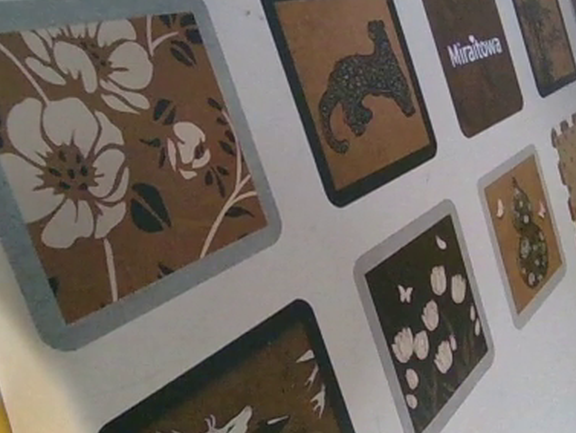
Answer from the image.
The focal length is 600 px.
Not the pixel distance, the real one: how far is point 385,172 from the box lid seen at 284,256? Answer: 1.2 in.
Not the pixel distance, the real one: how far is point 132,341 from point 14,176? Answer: 0.9 in.
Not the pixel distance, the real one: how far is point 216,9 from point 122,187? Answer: 1.2 in.
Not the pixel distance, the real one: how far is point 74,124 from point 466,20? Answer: 4.2 in.
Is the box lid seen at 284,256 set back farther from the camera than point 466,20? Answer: No.
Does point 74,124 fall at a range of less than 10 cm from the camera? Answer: Yes.
